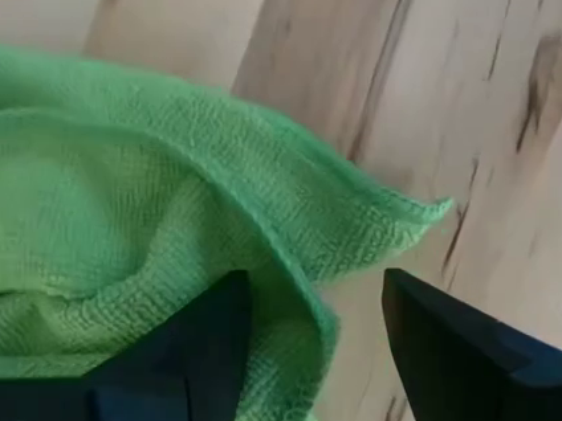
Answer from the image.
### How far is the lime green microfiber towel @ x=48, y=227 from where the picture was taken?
11.1 cm.

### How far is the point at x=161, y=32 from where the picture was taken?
12.8 cm.

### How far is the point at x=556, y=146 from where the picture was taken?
11.3 cm.

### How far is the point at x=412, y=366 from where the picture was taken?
8.7 cm.

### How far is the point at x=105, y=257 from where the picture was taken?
11.1 cm.

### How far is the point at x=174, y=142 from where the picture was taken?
10.9 cm.

